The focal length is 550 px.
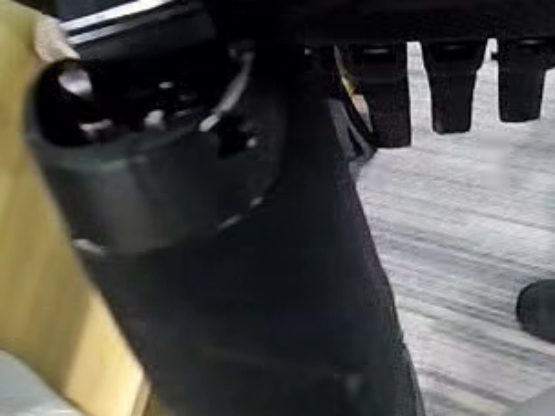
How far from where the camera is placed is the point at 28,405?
482 mm

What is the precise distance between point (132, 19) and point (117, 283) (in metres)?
0.033

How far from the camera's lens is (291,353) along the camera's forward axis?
0.271 feet

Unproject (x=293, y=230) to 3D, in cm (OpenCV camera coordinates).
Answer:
(0.2, 0.3, 7.5)

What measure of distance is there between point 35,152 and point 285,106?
0.029m

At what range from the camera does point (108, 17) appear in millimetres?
63

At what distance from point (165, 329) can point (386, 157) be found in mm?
633

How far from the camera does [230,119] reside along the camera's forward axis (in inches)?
2.53

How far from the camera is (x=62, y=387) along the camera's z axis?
1.638 feet

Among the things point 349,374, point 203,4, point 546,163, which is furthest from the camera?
point 546,163

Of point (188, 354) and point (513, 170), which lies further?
point (513, 170)

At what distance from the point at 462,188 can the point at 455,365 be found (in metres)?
0.203

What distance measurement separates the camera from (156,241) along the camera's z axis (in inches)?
2.78

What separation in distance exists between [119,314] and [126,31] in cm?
3.8

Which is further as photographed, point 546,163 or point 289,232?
point 546,163

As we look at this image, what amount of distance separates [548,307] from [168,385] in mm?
558

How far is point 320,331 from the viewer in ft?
0.270

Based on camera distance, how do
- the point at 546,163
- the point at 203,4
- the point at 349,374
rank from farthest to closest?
the point at 546,163 → the point at 349,374 → the point at 203,4

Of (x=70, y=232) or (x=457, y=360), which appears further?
(x=457, y=360)

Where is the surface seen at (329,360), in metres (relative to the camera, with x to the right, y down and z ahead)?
(0.008, 0.023, 0.085)

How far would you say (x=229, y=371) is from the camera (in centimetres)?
8.4

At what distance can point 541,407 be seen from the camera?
151mm

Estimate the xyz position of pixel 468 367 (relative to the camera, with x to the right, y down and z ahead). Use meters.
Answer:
(0.211, 0.178, 0.594)
